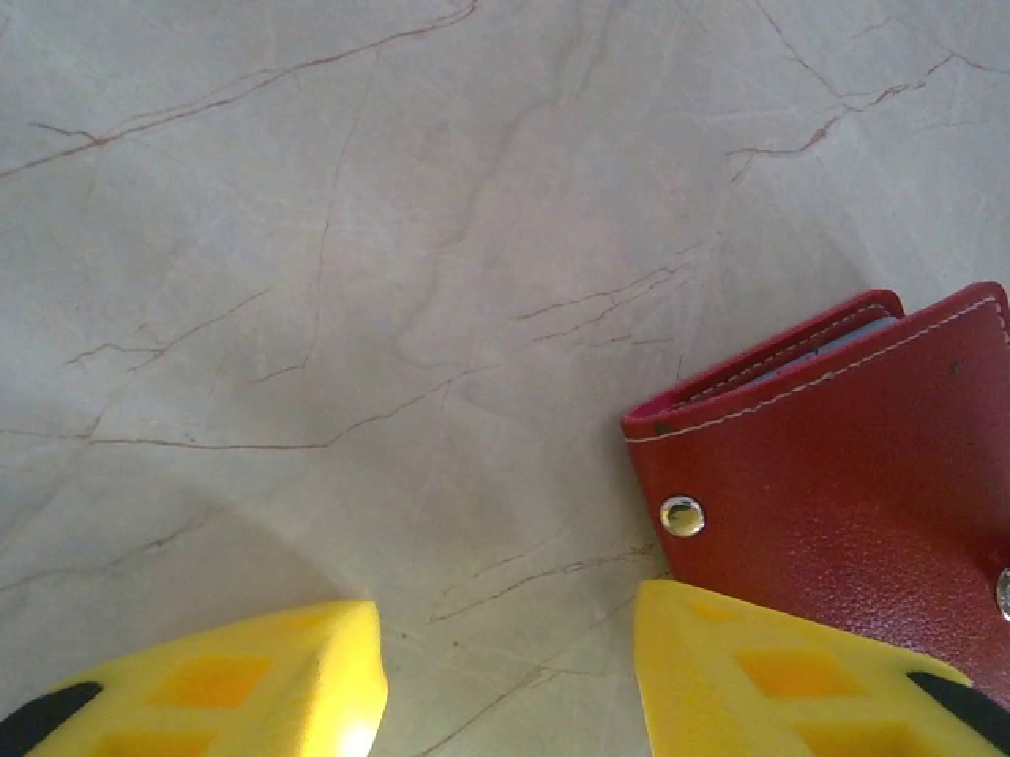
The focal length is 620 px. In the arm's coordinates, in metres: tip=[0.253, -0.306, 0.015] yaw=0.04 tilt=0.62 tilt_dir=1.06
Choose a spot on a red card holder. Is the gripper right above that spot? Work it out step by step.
Red card holder: at (846, 477)
Where the gripper would land: (487, 603)
Error right in the image ≈ 0.054 m
Error up in the image ≈ 0.020 m
Image right, in the arm's axes = (cos(yaw), sin(yaw)) = (cos(0.04), sin(0.04)) = (0.999, 0.040)
Image up, in the arm's axes = (-sin(yaw), cos(yaw)) = (-0.040, 0.999)
Move = error right × image right + error up × image up = 0.054 × (0.999, 0.040) + 0.020 × (-0.040, 0.999) = (0.053, 0.022) m
Goal = tip + move = (0.253, -0.306) + (0.053, 0.022) = (0.306, -0.284) m
Distance to move = √(0.053² + 0.022²) = 0.057 m
Lined up (within 0.02 m)? 0.057 ≥ 0.02, so no
